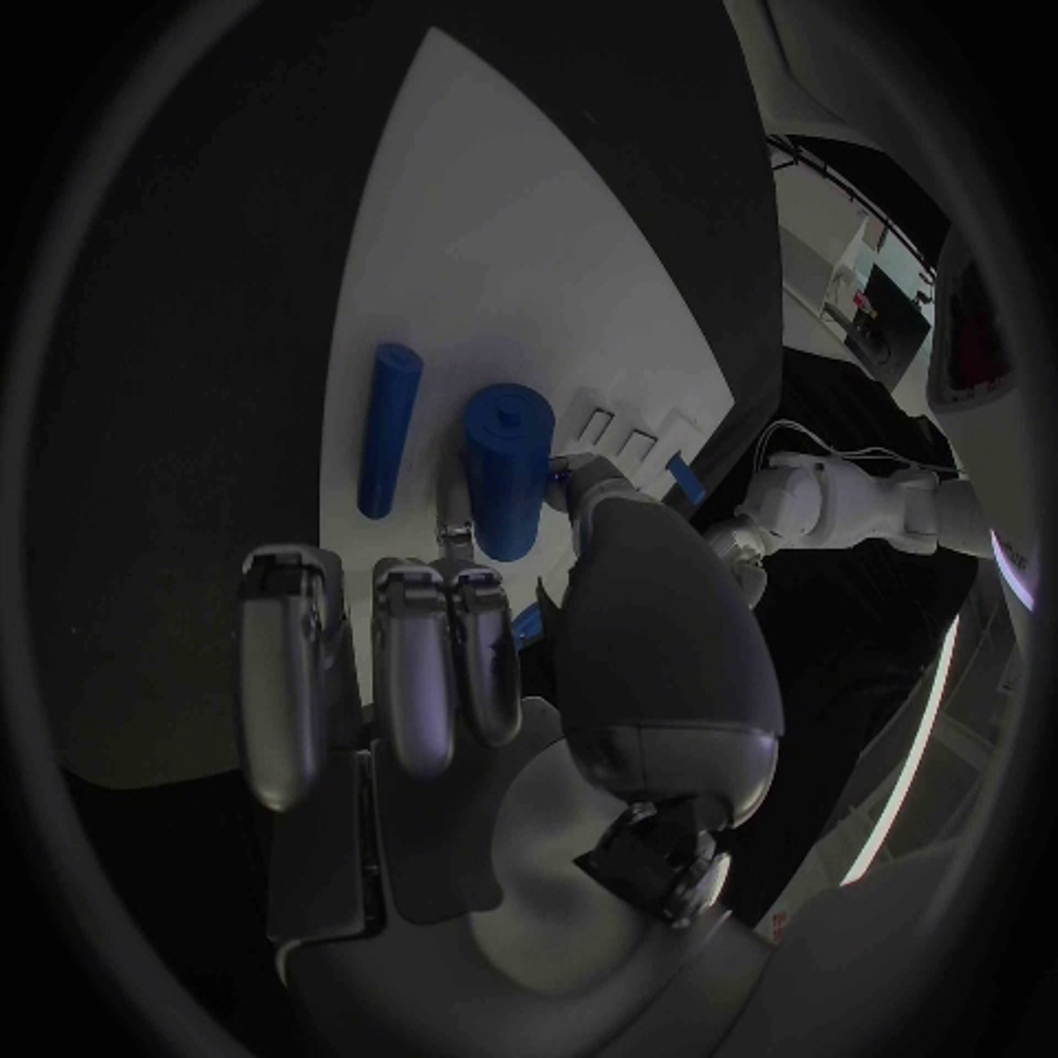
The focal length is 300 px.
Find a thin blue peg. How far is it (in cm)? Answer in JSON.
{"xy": [391, 426], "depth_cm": 8.0}
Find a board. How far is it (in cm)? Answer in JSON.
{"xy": [510, 243], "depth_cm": 7.6}
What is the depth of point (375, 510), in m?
0.099
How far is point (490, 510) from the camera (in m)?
0.117
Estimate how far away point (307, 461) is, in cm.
8.8
